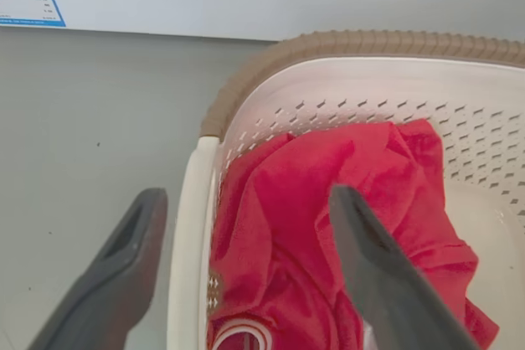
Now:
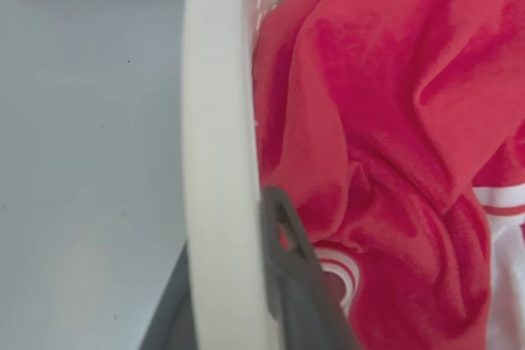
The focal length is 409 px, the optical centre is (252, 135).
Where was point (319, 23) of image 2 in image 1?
[262, 173]
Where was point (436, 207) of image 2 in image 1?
[327, 299]
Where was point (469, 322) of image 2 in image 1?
out of view
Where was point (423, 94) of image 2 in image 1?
[319, 223]
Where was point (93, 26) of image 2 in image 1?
[116, 146]
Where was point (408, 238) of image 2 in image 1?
[306, 318]
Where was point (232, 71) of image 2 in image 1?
[205, 198]
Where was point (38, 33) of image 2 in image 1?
[77, 145]
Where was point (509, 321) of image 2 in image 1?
out of view
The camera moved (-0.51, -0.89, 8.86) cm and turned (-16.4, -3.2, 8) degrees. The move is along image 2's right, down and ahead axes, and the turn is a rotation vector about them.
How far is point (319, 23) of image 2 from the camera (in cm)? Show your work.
In image 1: (262, 173)
Lens distortion: small
Corrected for the turn = (262, 173) rotated by (16.4, 3.2, -8) degrees = (282, 52)
Disparity in x = 282 − 319 = -37 px
Pixels from centre = 282 − 252 = 30 px
Depth = (focal length × move right − pixels from centre × move ahead) / disparity = (409 × (-0.51) − 30 × 8.86) / (-37) = (-208.59 − 265.8) / (-37) = -474.39 / (-37) = 12.8 cm
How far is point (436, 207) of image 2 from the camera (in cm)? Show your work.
In image 1: (327, 299)
Lens distortion: small
Corrected for the turn = (327, 299) rotated by (16.4, 3.2, -8) degrees = (358, 163)
Disparity in x = 358 − 436 = -78 px
Pixels from centre = 358 − 252 = 106 px
Depth = (focal length × move right − pixels from centre × move ahead) / disparity = (409 × (-0.51) − 106 × 8.86) / (-78) = (-208.59 − 939.16) / (-78) = -1147.75 / (-78) = 14.7 cm
